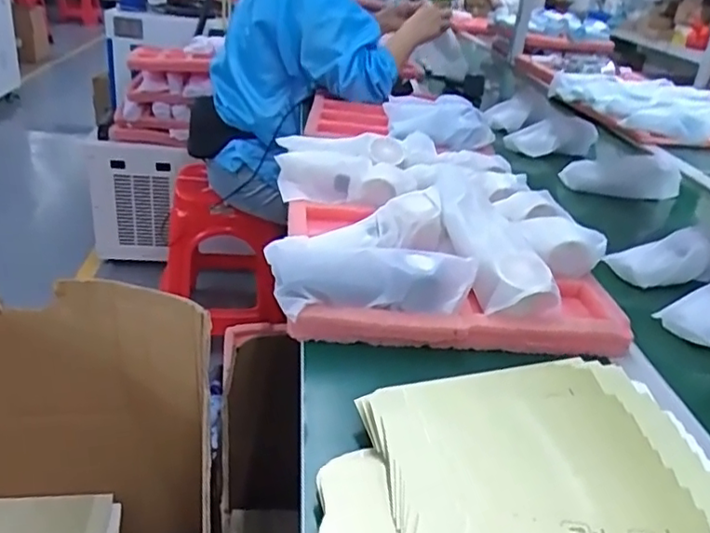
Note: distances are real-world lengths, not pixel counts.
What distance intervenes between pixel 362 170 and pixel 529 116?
0.64 metres

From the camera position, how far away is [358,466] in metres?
0.42

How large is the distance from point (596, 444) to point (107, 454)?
83.8 centimetres

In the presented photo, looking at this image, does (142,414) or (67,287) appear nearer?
(67,287)

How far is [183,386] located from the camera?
94.7cm

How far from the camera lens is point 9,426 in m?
0.97

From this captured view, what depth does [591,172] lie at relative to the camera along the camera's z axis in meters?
1.04

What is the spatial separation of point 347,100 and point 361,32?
0.14m

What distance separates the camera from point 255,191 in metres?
1.42

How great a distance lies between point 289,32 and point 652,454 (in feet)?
3.41

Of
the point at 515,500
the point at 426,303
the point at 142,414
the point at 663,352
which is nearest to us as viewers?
the point at 515,500

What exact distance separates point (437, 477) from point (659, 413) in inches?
7.74

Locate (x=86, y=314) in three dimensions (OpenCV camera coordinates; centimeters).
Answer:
(-40.0, 7.1, 90.5)

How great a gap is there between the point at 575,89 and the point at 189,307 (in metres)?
1.13

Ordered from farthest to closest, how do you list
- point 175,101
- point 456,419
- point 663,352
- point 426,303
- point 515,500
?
point 175,101
point 663,352
point 426,303
point 456,419
point 515,500

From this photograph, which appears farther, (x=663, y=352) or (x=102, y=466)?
(x=102, y=466)

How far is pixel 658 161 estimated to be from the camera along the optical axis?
1.01 meters

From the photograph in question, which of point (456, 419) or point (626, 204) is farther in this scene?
point (626, 204)

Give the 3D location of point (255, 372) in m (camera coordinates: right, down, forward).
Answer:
(-0.144, 0.153, 0.884)

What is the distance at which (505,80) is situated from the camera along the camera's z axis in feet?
7.10

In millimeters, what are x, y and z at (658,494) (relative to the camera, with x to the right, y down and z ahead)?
(198, 149, 405)

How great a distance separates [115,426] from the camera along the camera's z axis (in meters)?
0.99

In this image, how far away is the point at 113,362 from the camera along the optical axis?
3.079 ft
